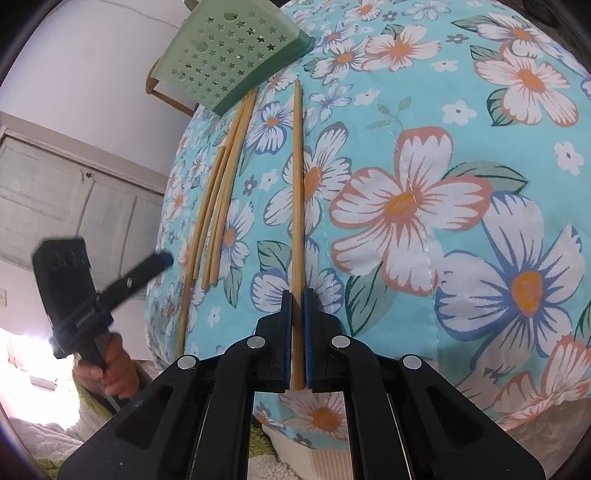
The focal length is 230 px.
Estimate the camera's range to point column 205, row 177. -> 9.8 in
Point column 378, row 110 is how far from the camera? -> 4.3 in
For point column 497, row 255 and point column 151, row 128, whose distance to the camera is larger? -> point column 151, row 128
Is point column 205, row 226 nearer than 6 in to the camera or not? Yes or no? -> no
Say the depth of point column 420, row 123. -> 3.6 in
